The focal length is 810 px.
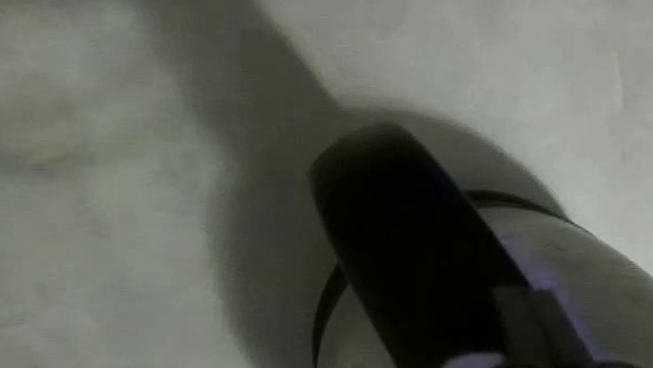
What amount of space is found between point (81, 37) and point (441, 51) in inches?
6.40

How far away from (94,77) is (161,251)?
0.278ft

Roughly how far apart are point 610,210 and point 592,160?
28mm

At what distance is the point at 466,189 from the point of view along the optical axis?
1.288 ft

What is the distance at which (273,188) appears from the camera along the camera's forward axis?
388 millimetres

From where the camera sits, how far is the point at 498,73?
1.260ft

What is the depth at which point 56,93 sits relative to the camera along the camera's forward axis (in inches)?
14.87

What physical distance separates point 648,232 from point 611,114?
0.064 metres

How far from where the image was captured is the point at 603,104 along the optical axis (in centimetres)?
38.8

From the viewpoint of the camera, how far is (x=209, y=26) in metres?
0.376

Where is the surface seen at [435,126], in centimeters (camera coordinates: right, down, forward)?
(5.2, -2.7, 38.6)

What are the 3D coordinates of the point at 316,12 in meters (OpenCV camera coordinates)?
(-0.004, -0.078, 0.377)

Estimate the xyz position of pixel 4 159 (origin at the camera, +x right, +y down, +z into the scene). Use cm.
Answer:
(-14.6, -1.0, 38.1)

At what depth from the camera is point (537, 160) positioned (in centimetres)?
39.1

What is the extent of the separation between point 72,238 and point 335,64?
0.486ft

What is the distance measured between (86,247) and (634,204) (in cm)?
26.9

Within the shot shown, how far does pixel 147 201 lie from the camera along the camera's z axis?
0.387 metres

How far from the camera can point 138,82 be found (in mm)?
378
